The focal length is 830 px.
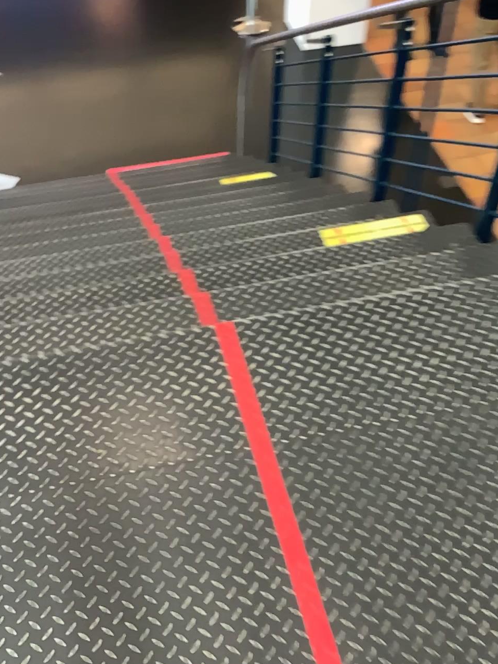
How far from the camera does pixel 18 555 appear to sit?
170 cm

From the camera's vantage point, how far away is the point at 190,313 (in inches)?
94.0

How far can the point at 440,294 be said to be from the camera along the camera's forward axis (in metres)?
2.25

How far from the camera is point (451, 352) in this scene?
210 centimetres

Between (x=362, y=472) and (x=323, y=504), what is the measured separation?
4.6 inches

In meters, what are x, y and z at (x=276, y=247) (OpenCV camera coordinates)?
(0.10, -0.31, 3.01)

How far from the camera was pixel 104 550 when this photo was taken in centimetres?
172

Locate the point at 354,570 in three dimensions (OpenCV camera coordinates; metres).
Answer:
(0.21, 0.48, 1.70)

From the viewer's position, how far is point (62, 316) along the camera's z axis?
251cm

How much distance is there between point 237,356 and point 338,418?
293 millimetres

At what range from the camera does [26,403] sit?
6.54 ft

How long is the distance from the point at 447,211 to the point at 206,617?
83.0 inches

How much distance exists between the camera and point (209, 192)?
4520 millimetres

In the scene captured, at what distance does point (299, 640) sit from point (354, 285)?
113cm

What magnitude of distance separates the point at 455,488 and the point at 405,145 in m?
2.00

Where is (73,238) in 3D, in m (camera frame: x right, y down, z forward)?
(-0.78, -0.41, 3.65)

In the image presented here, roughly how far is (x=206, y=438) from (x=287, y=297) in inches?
25.4

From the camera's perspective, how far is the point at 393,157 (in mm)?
3581
